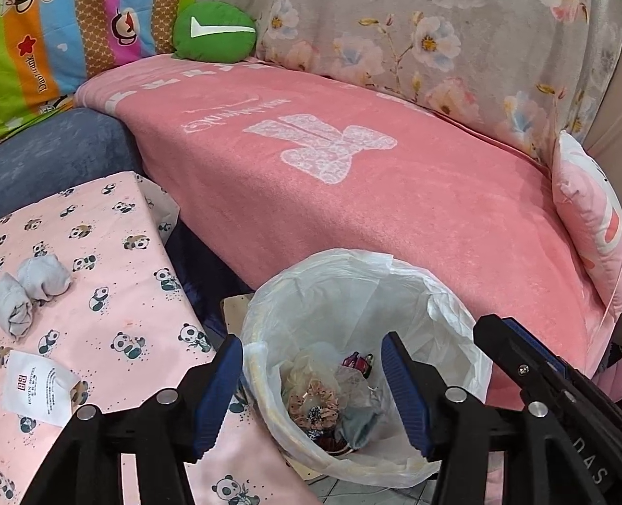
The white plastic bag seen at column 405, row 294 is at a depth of 35.6 centimeters.
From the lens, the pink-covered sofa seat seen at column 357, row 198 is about 39.9 centimeters away.
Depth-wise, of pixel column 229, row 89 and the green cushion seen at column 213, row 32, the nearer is pixel column 229, row 89.
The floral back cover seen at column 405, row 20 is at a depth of 66.3 centimeters.
